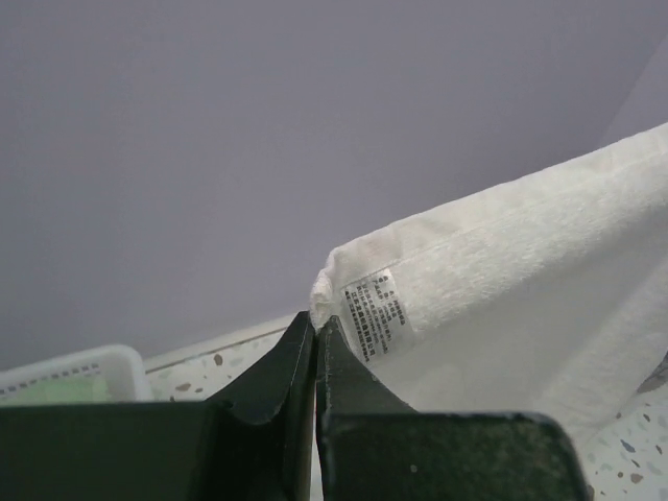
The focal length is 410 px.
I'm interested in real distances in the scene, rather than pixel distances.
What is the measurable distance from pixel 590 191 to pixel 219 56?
1.068ft

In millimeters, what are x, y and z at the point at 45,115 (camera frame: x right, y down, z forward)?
(-250, -117, 340)

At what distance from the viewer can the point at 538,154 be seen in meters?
0.712

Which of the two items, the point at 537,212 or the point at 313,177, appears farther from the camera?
the point at 313,177

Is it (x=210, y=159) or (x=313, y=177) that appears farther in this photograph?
(x=313, y=177)

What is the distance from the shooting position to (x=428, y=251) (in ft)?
0.588

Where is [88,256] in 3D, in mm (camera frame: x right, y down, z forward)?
(-281, 3, 448)

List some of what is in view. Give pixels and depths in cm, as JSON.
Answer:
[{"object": "care label", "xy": [376, 313], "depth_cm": 16.3}]

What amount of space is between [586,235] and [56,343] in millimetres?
590

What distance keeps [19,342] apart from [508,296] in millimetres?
561

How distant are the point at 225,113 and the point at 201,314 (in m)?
0.310

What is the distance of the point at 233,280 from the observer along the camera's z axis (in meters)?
0.577

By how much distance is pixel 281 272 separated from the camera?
61.3 cm

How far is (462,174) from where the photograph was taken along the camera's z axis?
652mm

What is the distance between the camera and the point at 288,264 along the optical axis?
1.991ft

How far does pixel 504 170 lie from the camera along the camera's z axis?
2.288ft

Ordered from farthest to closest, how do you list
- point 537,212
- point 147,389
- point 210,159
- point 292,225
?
point 292,225, point 147,389, point 210,159, point 537,212

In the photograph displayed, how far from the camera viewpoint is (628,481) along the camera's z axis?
1.850 ft
